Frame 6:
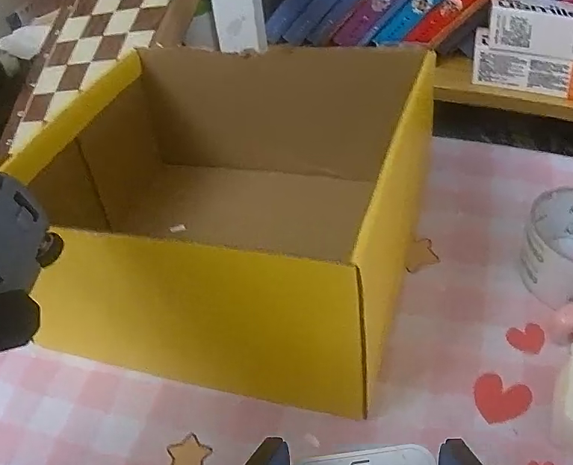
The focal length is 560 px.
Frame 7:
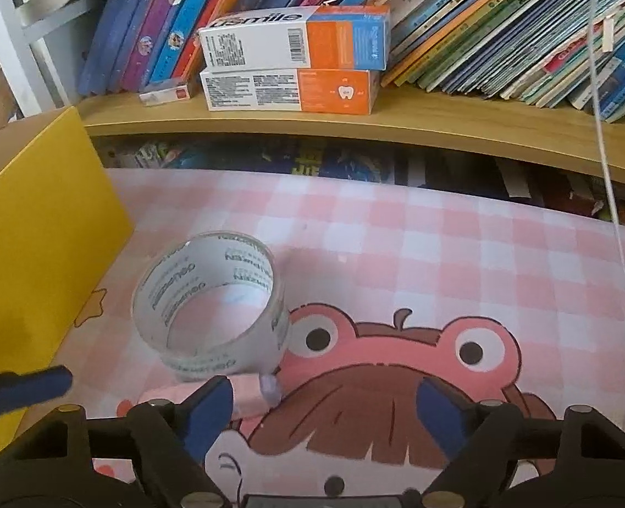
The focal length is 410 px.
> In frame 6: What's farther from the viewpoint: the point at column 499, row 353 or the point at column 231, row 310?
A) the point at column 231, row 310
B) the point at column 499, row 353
B) the point at column 499, row 353
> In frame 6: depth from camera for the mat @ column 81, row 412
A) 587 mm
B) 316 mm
B) 316 mm
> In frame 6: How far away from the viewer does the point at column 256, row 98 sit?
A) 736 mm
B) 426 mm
B) 426 mm
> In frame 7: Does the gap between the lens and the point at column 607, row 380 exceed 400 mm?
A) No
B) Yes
A) No
